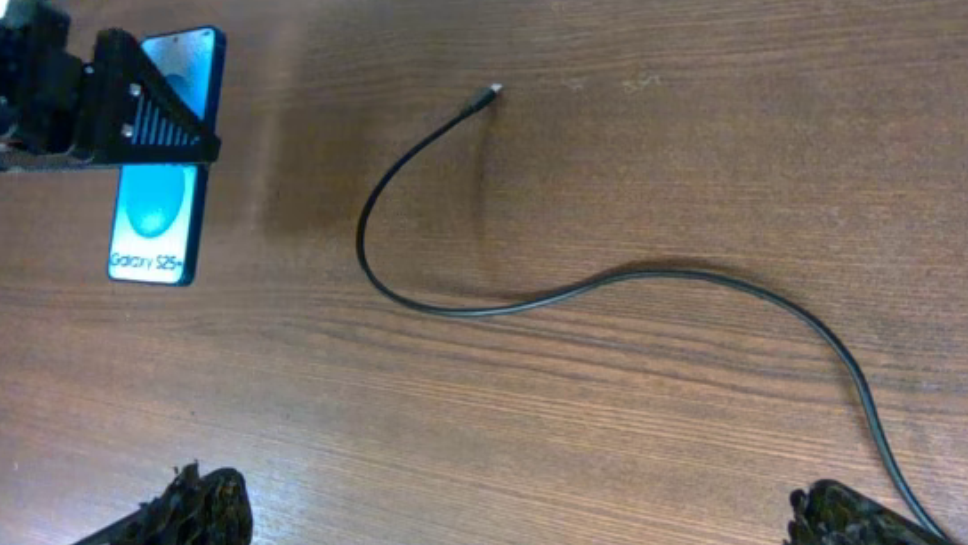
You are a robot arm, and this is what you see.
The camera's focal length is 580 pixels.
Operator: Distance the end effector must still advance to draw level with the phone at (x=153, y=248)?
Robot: 23.7 centimeters
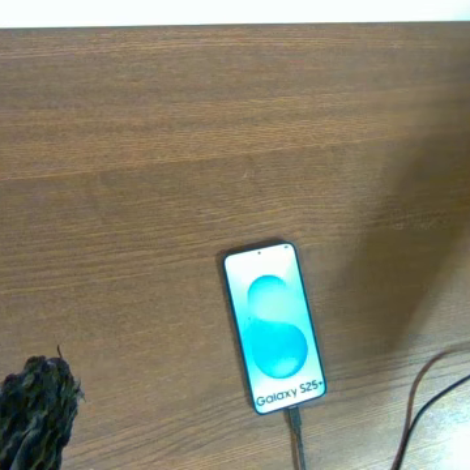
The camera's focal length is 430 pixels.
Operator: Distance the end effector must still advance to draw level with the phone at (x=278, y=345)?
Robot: 25.7 centimeters
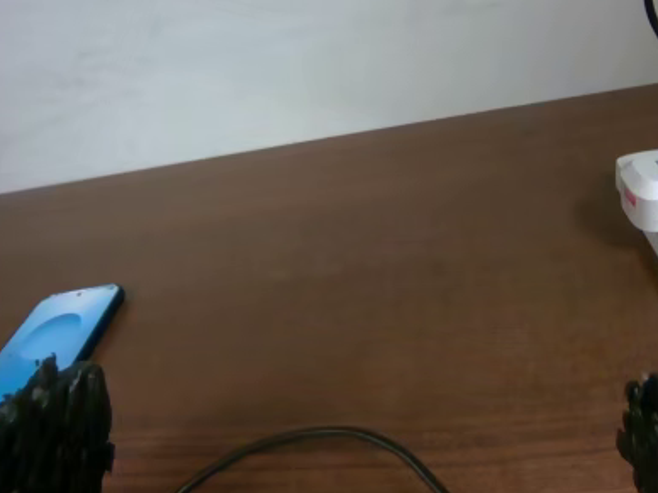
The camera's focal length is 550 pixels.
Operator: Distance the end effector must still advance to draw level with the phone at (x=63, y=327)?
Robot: 25.3 centimeters
